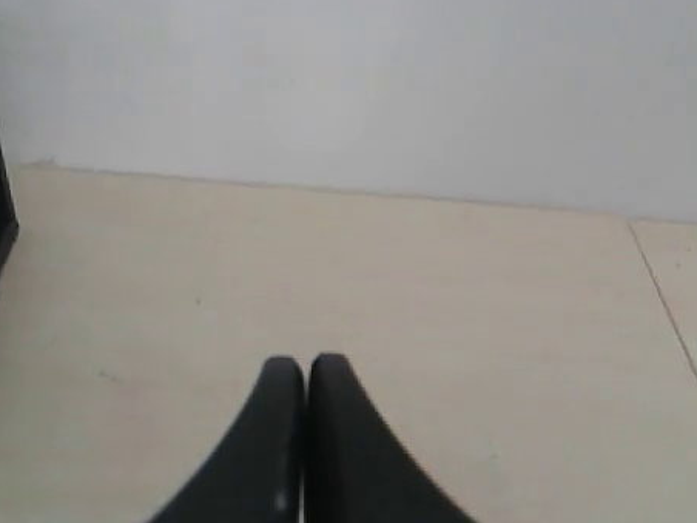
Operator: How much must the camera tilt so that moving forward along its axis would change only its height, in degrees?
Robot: 45
